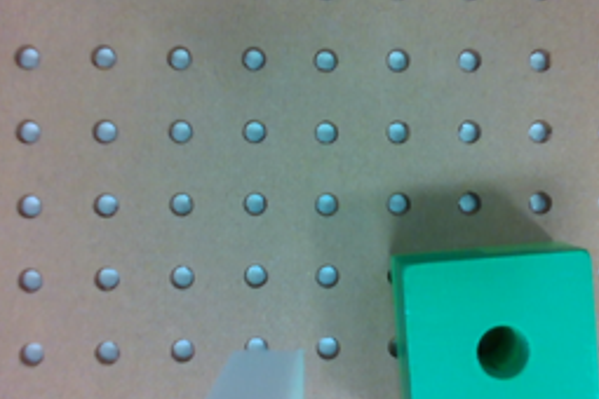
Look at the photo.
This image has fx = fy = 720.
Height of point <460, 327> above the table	1.2 in
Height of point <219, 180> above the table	0.0 in
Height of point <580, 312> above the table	1.3 in
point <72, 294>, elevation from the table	0.0 in
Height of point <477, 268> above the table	1.2 in
